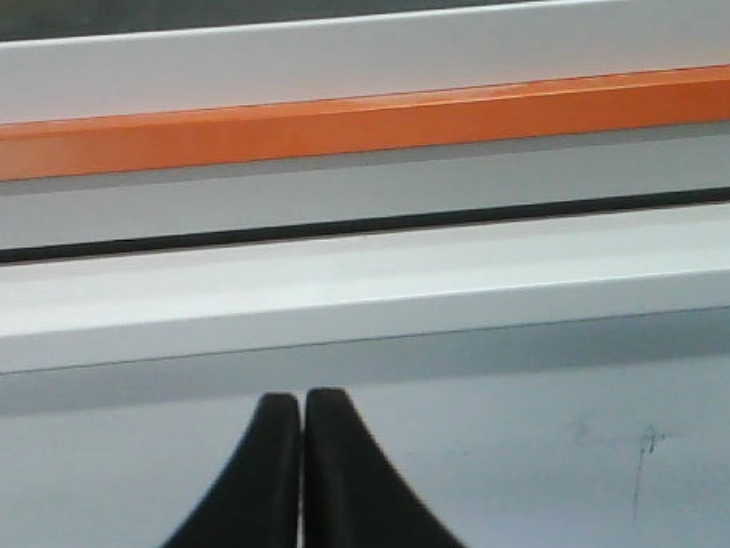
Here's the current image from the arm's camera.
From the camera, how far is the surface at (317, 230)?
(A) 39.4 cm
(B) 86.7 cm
(A) 39.4 cm
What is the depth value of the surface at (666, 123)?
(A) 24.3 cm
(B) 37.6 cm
(B) 37.6 cm
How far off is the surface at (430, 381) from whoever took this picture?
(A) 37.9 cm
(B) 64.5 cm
(A) 37.9 cm
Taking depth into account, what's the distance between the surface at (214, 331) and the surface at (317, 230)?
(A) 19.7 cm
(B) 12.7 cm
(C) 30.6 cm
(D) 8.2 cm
(D) 8.2 cm
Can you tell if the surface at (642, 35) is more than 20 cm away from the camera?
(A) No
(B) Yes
(B) Yes
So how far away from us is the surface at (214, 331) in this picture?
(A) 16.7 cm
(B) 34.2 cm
(B) 34.2 cm
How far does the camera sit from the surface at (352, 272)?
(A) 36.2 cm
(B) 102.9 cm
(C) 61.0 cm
(A) 36.2 cm
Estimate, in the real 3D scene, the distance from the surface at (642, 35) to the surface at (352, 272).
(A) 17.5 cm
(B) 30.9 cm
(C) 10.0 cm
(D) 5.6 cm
(A) 17.5 cm
